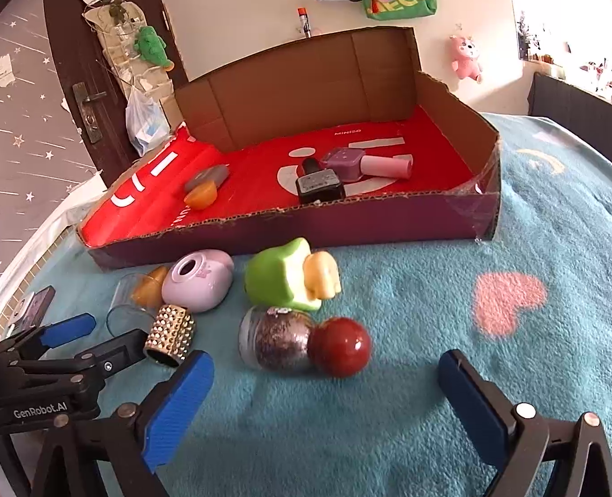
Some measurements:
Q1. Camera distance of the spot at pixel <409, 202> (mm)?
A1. Roughly 133 millimetres.

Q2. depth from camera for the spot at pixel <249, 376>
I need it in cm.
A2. Roughly 12.4 centimetres from the viewpoint.

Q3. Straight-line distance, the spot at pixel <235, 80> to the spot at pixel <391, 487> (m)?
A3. Looks like 0.447 metres.

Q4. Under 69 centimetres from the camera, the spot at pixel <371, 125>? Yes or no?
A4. Yes

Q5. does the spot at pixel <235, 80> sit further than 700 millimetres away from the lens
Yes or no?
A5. No

